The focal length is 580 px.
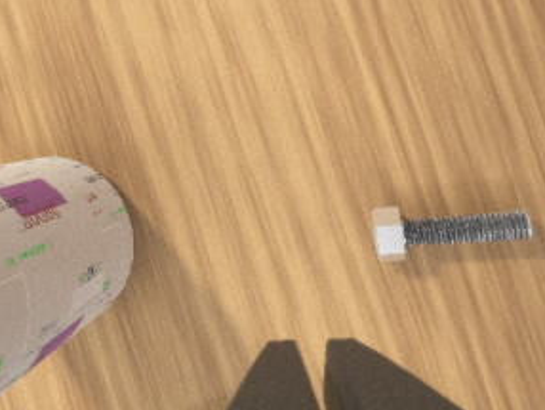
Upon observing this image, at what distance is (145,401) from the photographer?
0.235 metres

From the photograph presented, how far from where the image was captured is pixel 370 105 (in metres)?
0.202

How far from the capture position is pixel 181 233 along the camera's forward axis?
22.1 centimetres

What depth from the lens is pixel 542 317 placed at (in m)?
0.207
